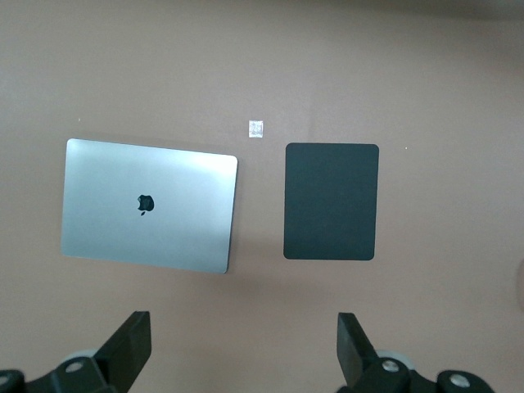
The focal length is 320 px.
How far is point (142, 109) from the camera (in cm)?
55.7
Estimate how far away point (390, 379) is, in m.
0.097
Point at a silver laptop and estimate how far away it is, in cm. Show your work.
Position in the image: (144, 205)
Opposite edges: (64, 197), (231, 215)
Apparent size = sqrt((231 - 64)^2 + (215 - 197)^2) = 168 px
Physical size: about 30.1 cm
Depth = focal length * physical size / apparent size = 320 * 30.1 / 168 = 57.3 cm
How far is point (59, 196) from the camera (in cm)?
57.2
